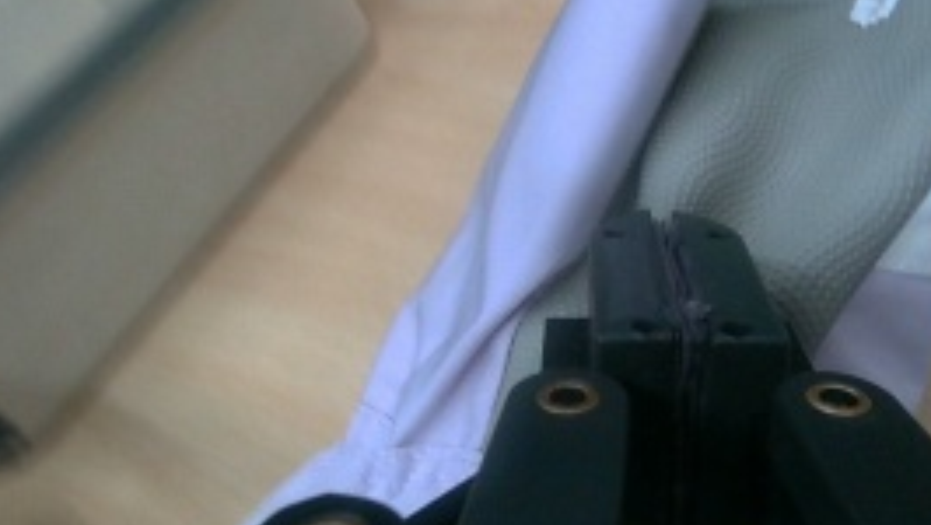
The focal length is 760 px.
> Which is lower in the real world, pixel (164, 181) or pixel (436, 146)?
pixel (436, 146)
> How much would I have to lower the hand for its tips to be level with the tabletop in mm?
approximately 91 mm
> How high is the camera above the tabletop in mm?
approximately 182 mm
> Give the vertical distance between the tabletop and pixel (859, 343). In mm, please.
approximately 32 mm
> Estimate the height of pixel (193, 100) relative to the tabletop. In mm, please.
approximately 49 mm
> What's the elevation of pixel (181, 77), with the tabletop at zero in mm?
approximately 59 mm
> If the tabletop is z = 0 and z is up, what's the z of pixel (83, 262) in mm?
approximately 38 mm
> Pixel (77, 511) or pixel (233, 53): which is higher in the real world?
pixel (233, 53)
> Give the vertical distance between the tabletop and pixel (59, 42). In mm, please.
approximately 38 mm
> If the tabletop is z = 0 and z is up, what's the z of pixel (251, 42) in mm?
approximately 49 mm
